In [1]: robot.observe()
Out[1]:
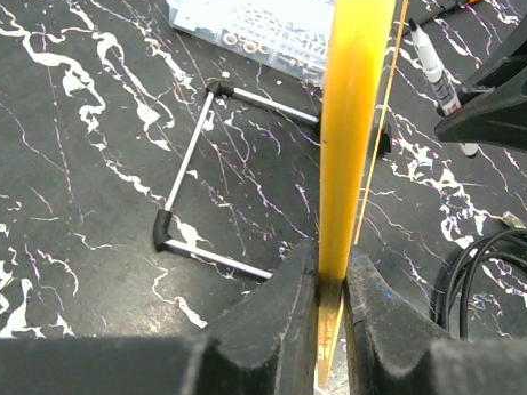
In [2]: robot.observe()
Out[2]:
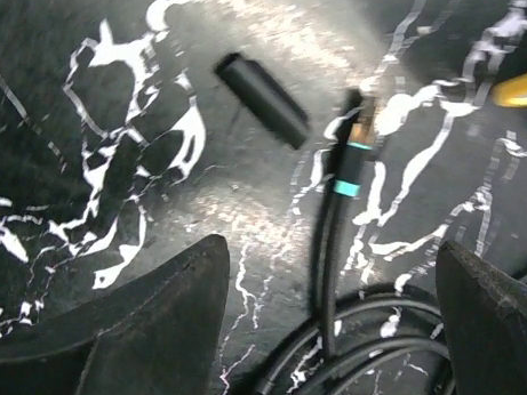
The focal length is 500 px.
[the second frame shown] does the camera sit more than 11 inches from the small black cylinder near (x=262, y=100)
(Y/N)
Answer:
N
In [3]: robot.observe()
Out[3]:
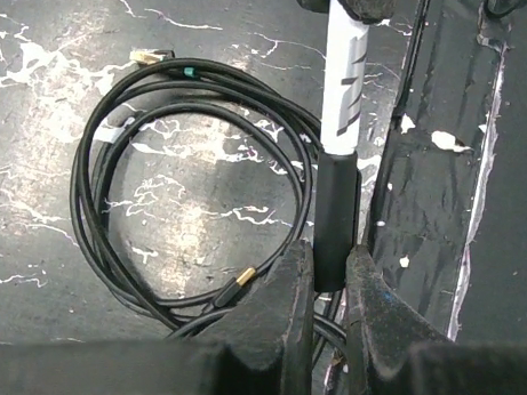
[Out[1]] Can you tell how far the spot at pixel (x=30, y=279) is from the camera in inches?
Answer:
14.0 inches
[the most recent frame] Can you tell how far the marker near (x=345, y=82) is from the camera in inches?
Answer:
4.8 inches
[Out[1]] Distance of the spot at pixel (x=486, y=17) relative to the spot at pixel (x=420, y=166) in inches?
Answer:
9.7 inches
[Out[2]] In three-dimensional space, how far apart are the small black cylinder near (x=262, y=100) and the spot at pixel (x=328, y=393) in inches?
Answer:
5.4 inches
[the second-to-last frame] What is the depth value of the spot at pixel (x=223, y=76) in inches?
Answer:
7.2 inches
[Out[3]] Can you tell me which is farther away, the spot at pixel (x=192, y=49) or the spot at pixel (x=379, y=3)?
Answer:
the spot at pixel (x=192, y=49)
